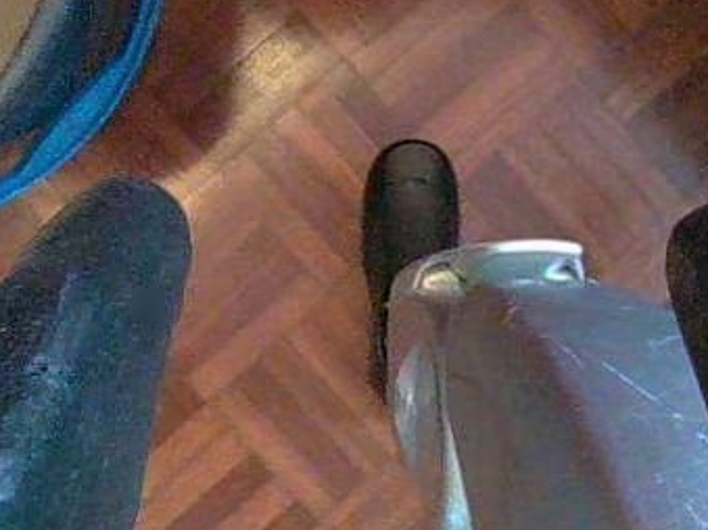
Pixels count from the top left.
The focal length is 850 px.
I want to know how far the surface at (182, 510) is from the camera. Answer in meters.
0.651 m
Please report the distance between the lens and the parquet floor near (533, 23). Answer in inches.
24.1 in
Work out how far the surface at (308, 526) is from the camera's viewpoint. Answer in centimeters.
65.3 cm
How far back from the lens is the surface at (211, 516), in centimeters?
65.2 cm
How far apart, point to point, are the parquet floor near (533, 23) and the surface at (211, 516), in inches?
17.4 in
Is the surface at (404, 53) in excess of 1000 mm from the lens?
No
